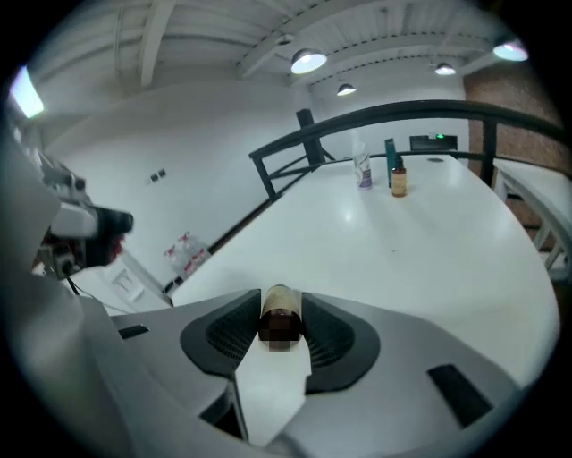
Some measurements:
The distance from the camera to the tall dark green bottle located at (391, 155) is 225 millimeters.
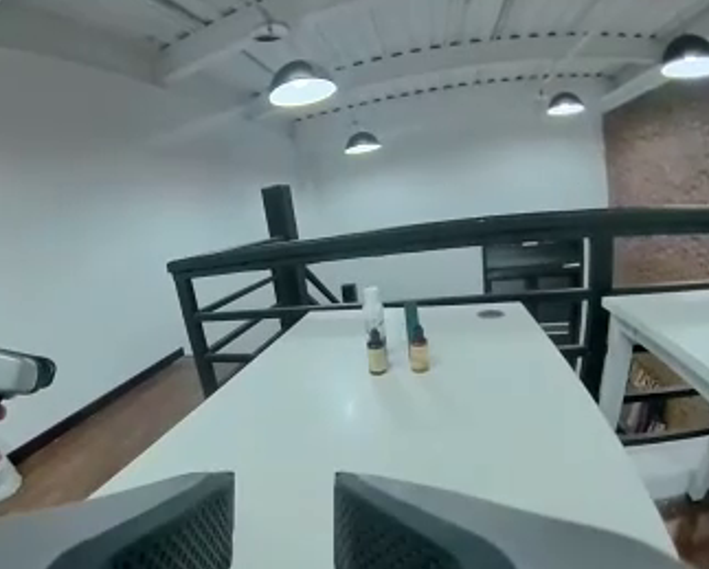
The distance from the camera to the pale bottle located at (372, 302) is 604 millimeters.
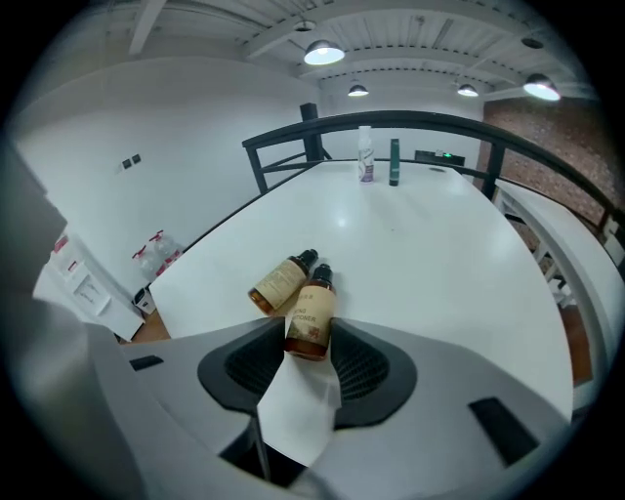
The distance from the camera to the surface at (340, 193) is 329 millimeters.
